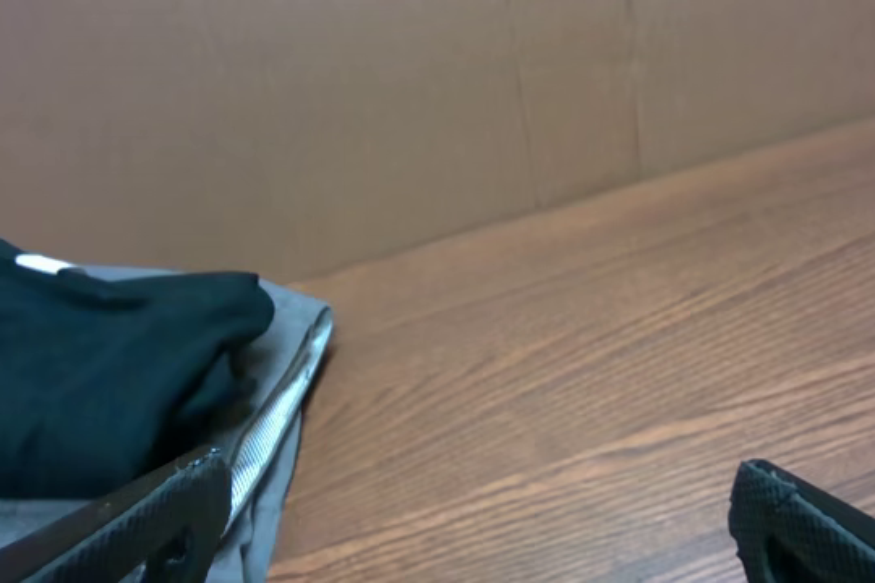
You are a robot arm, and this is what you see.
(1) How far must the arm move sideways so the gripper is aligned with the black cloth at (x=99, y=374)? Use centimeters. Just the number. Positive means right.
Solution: -19.9
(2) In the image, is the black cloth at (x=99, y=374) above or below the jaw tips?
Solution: above
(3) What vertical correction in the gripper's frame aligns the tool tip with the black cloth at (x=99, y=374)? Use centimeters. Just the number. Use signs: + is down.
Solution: 8.4
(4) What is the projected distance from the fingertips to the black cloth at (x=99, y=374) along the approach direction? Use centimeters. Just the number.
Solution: 15.1
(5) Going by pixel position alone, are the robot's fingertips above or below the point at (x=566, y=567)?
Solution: above
